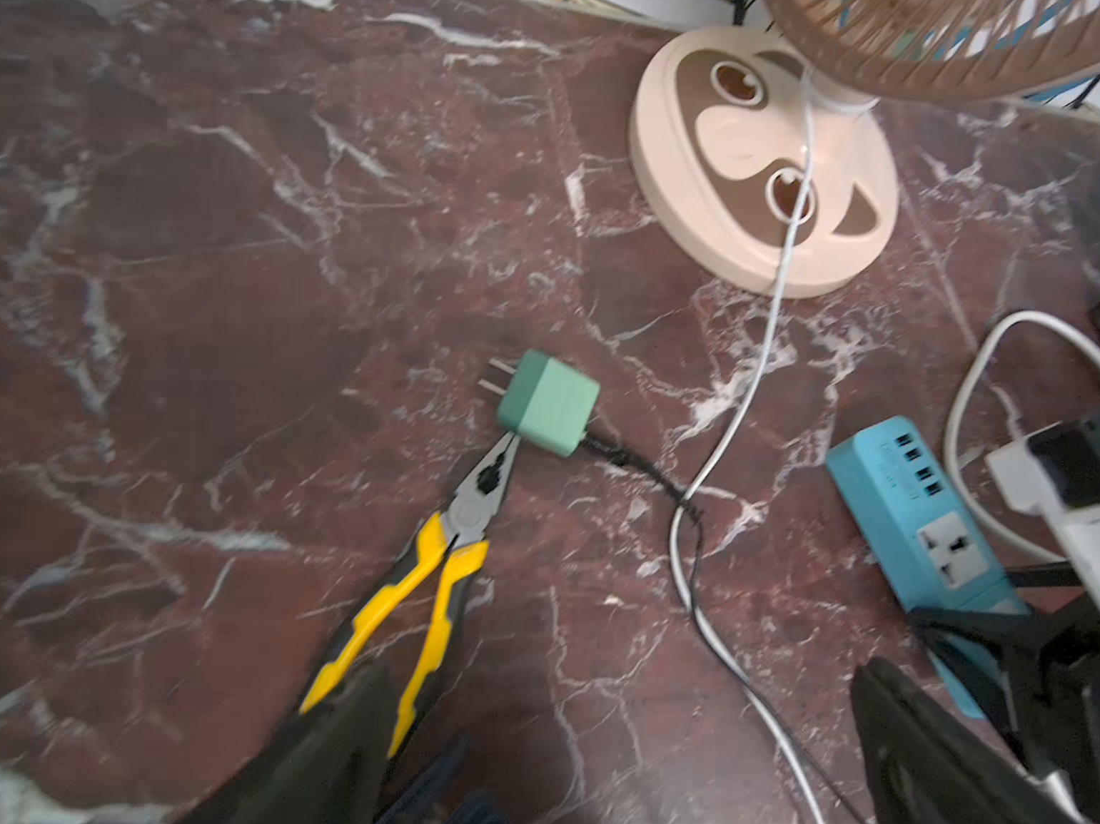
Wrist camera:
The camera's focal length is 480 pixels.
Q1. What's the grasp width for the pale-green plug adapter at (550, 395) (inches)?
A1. 1.8 in

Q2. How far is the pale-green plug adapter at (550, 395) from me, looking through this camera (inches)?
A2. 10.1 in

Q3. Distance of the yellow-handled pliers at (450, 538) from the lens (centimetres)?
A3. 23.6 cm

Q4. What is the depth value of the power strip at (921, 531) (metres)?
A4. 0.290 m

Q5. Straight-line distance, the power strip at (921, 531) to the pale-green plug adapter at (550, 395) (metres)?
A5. 0.234 m

